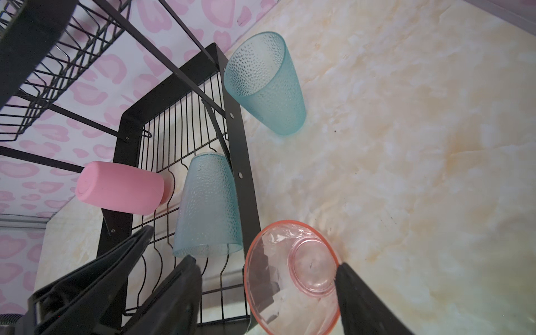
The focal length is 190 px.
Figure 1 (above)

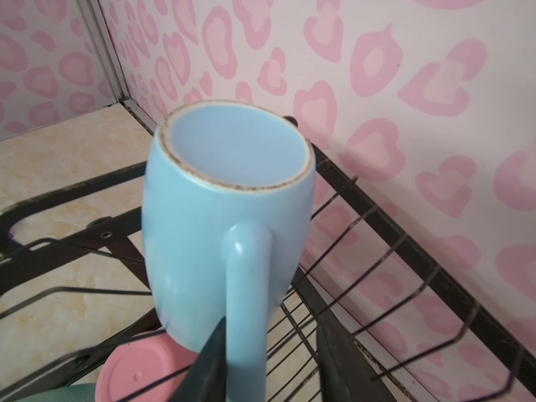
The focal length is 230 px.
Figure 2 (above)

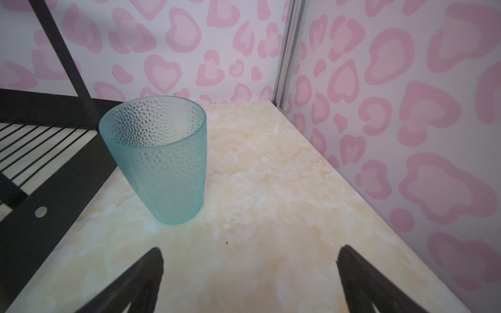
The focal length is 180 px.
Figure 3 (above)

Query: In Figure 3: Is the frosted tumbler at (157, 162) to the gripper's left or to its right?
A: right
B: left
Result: B: left
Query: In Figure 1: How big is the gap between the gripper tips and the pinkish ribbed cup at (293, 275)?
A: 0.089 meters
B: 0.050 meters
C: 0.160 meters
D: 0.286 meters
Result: C: 0.160 meters
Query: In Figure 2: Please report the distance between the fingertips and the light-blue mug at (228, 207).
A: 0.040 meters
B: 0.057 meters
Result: B: 0.057 meters
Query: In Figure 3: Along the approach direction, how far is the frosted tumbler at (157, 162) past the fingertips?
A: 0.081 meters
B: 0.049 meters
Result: B: 0.049 meters
